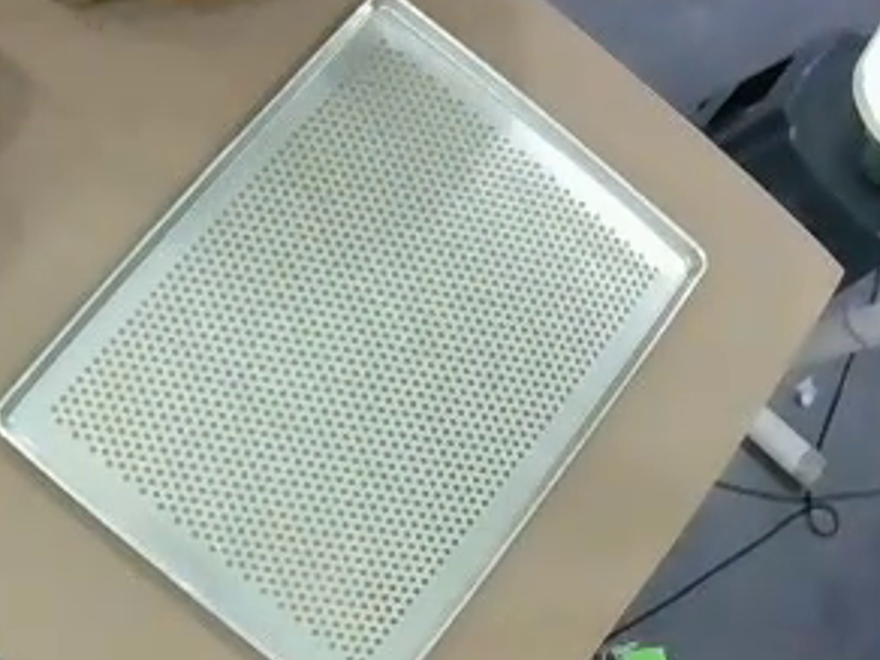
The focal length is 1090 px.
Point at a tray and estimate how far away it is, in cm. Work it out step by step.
Position in the image: (333, 384)
Endpoints: (170, 580), (555, 124)
Size in the image = sqrt((555 - 170)^2 + (580 - 124)^2) = 597 px
Actual size ≈ 40.8 cm
Depth = focal length * actual size / size in the image = 1090 * 40.8 / 597 = 74.5 cm
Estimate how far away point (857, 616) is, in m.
1.651
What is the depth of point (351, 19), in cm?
73.3
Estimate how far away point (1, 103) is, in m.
0.707
